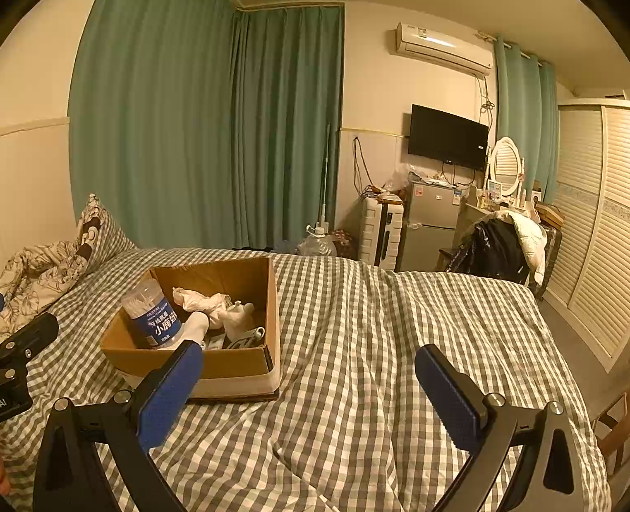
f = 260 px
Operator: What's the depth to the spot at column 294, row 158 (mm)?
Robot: around 2070 mm
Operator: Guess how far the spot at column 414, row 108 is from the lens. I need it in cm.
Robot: around 171.7 cm
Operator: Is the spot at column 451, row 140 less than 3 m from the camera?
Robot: yes
